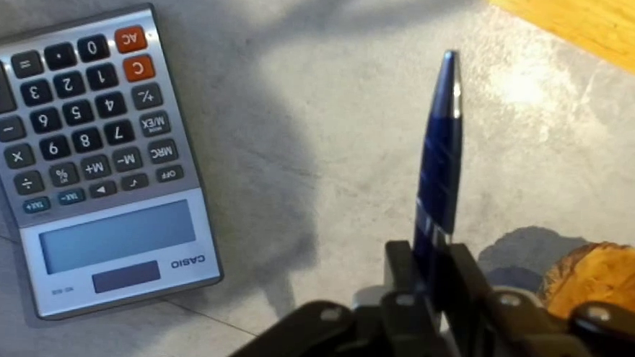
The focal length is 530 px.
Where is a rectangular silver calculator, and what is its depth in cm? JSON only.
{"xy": [70, 89], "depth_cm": 26.6}
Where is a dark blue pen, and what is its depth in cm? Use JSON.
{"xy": [439, 177], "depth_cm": 15.4}
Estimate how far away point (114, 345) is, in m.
0.312
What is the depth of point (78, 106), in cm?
26.7
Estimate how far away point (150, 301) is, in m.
0.307
